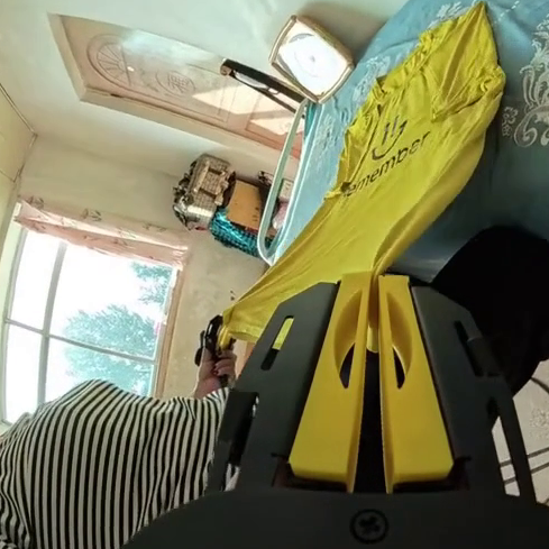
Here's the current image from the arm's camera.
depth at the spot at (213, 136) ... 115 in
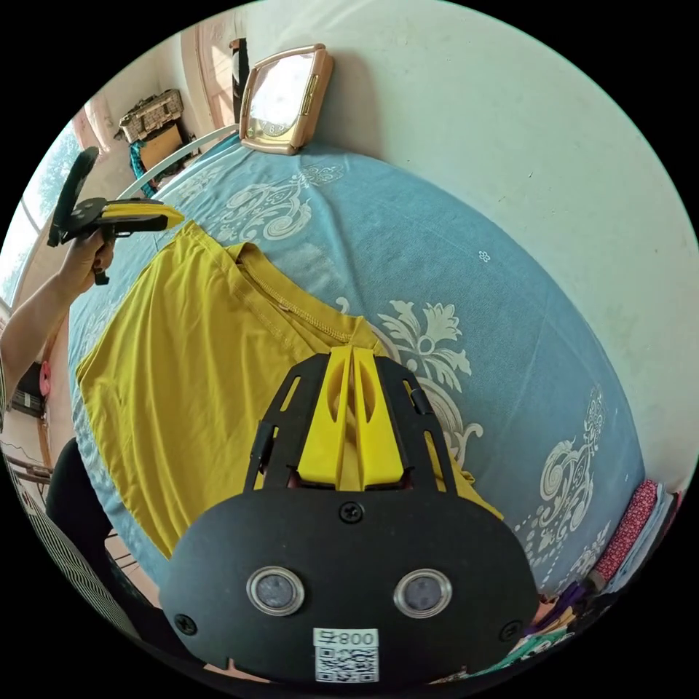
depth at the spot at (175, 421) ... 9 in
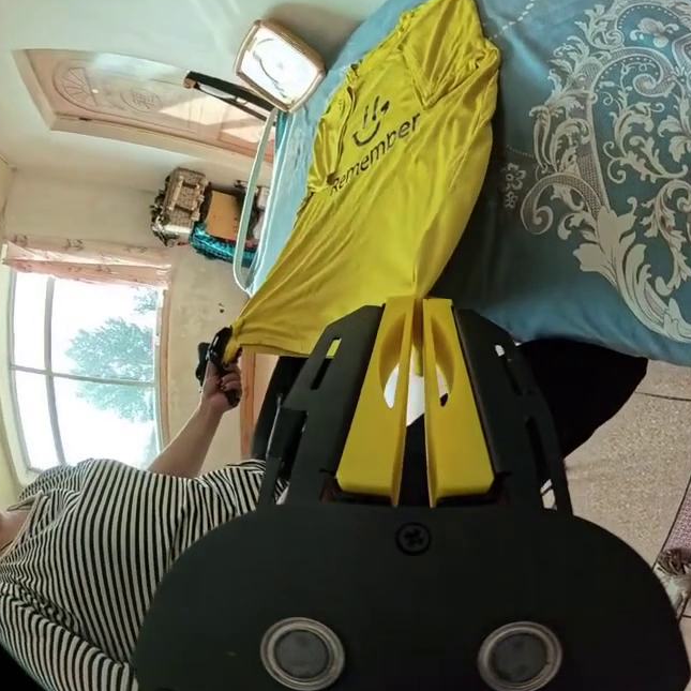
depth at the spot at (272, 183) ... 55 in
